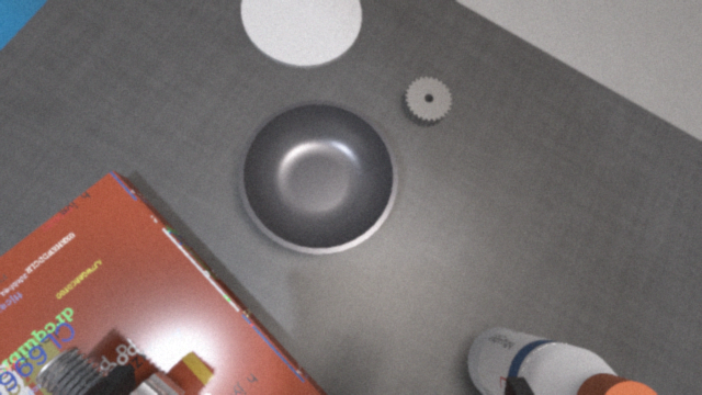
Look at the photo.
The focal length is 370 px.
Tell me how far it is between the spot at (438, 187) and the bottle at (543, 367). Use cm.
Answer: 12.6
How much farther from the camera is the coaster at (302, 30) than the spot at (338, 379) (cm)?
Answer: 4.2
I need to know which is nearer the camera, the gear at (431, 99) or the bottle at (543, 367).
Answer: bottle
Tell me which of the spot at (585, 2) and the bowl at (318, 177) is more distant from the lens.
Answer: spot at (585, 2)
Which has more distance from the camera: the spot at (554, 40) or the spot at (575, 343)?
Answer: spot at (554, 40)
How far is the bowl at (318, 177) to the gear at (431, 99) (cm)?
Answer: 9.8
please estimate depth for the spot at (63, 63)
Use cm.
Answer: 25.0
